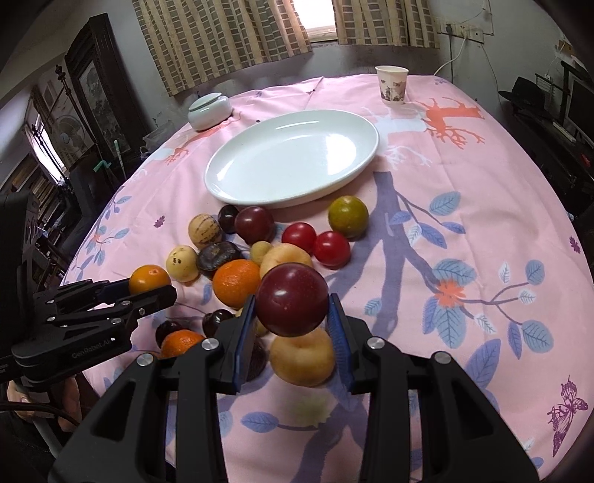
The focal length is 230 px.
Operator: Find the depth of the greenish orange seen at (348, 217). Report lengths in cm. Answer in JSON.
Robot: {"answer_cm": 19.6}
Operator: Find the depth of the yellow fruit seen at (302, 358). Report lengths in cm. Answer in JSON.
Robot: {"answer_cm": 13.1}
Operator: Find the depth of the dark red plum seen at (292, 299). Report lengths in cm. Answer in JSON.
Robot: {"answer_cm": 10.5}
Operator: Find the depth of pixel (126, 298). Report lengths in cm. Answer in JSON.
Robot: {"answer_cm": 12.6}
